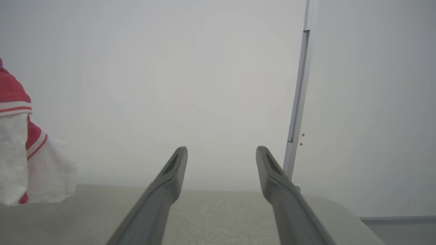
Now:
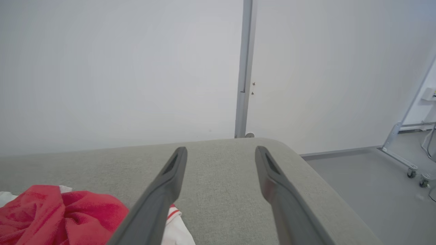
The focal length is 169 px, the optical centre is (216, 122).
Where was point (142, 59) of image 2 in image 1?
[198, 106]
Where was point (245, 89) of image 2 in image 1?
[293, 139]
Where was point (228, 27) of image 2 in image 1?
[280, 81]
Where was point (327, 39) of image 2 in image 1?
[384, 93]
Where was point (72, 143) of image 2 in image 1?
[120, 177]
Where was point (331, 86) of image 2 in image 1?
[392, 142]
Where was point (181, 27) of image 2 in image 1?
[236, 79]
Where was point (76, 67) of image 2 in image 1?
[141, 109]
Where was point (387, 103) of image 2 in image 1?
out of view
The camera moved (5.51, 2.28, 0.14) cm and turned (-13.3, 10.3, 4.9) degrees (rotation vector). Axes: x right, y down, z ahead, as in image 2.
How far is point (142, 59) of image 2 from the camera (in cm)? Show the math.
In image 1: (198, 106)
Lens distortion: small
Without the rotation = (198, 106) rotated by (13.3, -10.3, -4.9) degrees = (161, 66)
Disparity in x = 161 - 142 = 19 px
Pixels from centre = 161 - 216 = -55 px
Depth = (focal length * move right - pixels from centre * move ahead) / disparity = (169 * 5.51 - (-55) * 0.14) / 19 = (931.19 - (-7.7)) / 19 = 938.89 / 19 = 49.4 cm
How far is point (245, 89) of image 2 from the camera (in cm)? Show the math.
In image 1: (293, 139)
Lens distortion: small
Without the rotation = (293, 139) rotated by (13.3, -10.3, -4.9) degrees = (259, 95)
Disparity in x = 259 - 245 = 14 px
Pixels from centre = 259 - 216 = 43 px
Depth = (focal length * move right - pixels from centre * move ahead) / disparity = (169 * 5.51 - 43 * 0.14) / 14 = (931.19 - 6.02) / 14 = 925.17 / 14 = 66.1 cm
